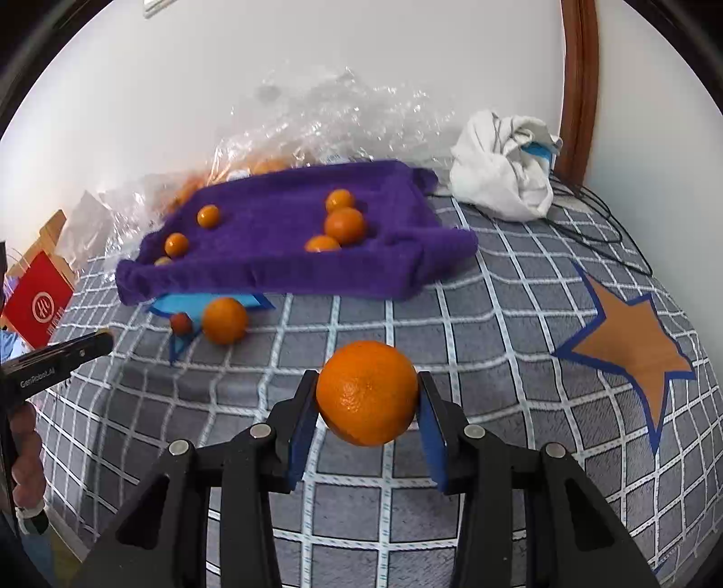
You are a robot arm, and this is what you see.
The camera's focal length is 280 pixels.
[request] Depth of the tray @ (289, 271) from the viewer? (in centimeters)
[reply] 22.5
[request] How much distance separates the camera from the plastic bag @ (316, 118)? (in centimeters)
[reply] 39.3
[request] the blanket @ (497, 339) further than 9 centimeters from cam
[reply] Yes
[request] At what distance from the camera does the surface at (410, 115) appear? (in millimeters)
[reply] 368
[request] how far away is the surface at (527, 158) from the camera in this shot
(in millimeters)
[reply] 287
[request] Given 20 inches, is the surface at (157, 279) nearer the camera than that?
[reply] Yes
